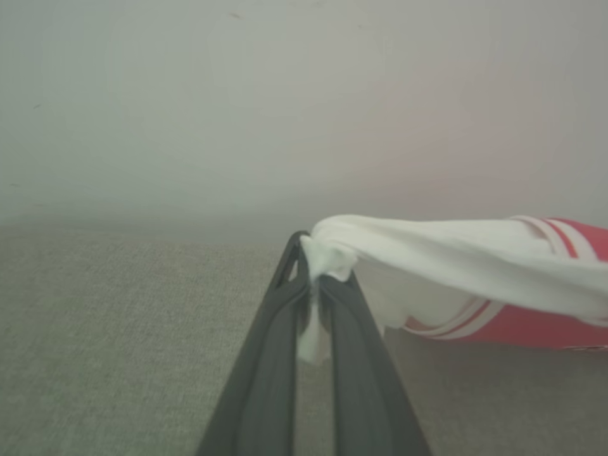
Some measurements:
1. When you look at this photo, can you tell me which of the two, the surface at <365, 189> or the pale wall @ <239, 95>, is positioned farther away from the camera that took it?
the surface at <365, 189>
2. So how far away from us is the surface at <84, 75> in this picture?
348 mm
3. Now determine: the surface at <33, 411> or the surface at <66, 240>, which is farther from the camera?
the surface at <66, 240>
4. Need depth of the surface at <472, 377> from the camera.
204 mm
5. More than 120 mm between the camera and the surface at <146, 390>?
yep
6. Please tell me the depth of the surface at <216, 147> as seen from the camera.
390 mm
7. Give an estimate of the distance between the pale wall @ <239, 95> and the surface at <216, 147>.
72 mm
